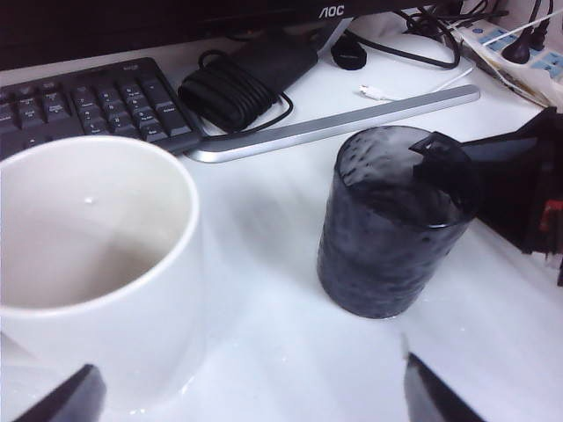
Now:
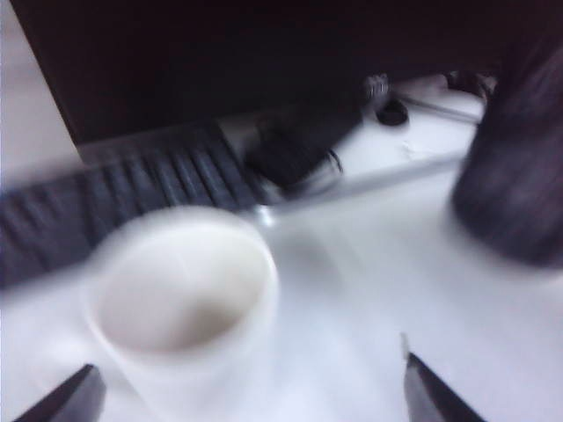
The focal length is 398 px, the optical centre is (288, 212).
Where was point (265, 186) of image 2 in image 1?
[208, 131]
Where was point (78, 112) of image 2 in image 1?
out of view
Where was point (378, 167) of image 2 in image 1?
[335, 113]
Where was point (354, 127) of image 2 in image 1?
[310, 69]
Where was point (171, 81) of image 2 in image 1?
out of view
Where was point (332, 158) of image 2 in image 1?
[284, 102]
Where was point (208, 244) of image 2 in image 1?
[118, 177]
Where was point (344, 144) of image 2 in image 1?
[298, 88]
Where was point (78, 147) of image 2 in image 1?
out of view
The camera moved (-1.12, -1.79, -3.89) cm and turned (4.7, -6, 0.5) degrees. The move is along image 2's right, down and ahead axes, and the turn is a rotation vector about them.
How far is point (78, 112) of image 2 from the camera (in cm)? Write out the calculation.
In image 1: out of view, so can't triangulate
Depth by eye ≈ 30.1 cm
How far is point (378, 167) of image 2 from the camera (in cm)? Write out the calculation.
In image 1: (335, 113)
Lens distortion: small
With the camera's turn undone = (335, 113) rotated by (-4.7, 6, -0.5) degrees = (376, 145)
Disparity in y = 145 - 167 = -22 px
Pixels from centre = 145 - 212 = -67 px
Depth = (focal length * move down - pixels from centre * move ahead) / disparity = (398 * (-1.79) - (-67) * (-3.89)) / (-22) = (-712.42 - 260.63) / (-22) = -973.05 / (-22) = 44.2 cm
